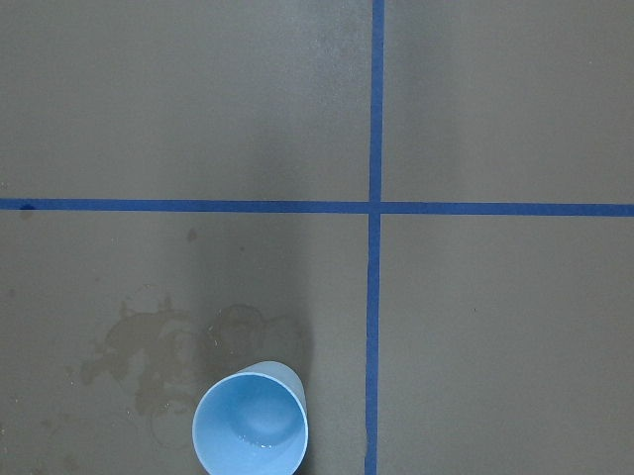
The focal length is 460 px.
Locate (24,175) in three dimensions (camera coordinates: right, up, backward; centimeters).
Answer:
(-25.9, 5.3, -40.4)

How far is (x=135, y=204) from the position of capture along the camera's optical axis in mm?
397

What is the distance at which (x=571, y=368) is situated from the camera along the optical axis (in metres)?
0.372

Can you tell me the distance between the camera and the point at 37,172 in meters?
0.403

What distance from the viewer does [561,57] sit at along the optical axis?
1.252ft

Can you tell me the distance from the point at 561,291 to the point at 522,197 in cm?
8.3

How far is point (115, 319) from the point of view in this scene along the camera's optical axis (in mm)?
395

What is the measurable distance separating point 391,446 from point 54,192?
1.190 ft

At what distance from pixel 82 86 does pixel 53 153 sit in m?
0.065

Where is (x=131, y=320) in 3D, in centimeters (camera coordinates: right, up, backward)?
(-16.1, -7.3, -39.4)

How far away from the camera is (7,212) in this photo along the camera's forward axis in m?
0.404

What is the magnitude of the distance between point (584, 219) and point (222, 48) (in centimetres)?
33.9

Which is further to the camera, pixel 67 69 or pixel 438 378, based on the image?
pixel 67 69

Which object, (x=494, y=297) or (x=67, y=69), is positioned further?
(x=67, y=69)

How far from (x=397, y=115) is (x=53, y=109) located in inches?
11.89

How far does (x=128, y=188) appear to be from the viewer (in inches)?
15.67

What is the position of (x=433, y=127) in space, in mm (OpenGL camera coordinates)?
(98, 92, -386)

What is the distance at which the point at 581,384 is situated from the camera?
37.2cm

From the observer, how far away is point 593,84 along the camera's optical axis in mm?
379

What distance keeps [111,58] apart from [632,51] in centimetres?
44.5
